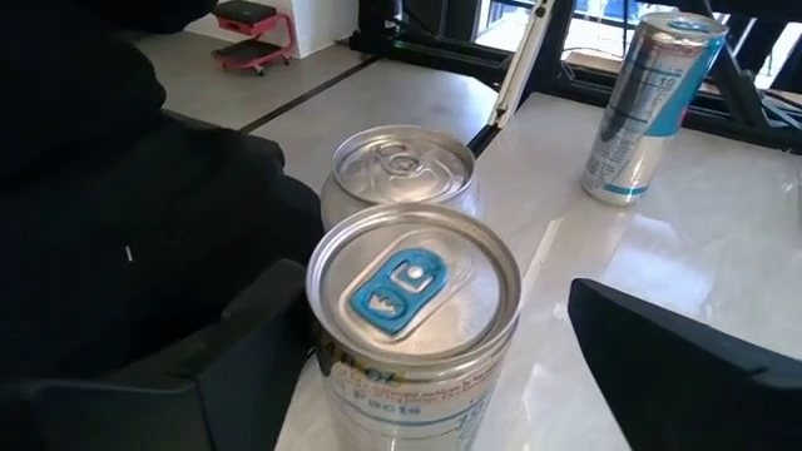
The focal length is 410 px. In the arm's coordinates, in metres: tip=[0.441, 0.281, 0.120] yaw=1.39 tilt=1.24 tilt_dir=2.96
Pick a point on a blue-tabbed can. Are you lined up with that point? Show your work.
Blue-tabbed can: pixel (414, 328)
Where the gripper would land if lowered vertically: (446, 295)
Offset right in the picture ~ -0.009 m
Offset up in the picture ~ -0.021 m
Picture right, in the arm's axes = (cos(yaw), sin(yaw)) = (cos(1.39), sin(1.39)) = (0.180, 0.984)
Picture up, in the arm's axes = (-sin(yaw), cos(yaw)) = (-0.984, 0.180)
Move = offset right * picture right + offset up * picture up = -0.009 * (0.180, 0.984) + (-0.021) * (-0.984, 0.180) = (0.019, -0.013) m
New position = tip + move = (0.441, 0.281) + (0.019, -0.013) = (0.460, 0.268) m
Distance to move = sqrt(0.019**2 + (-0.013)**2) = 0.023 m
Lined up (within 0.02 m)? 0.023 >= 0.02, so no
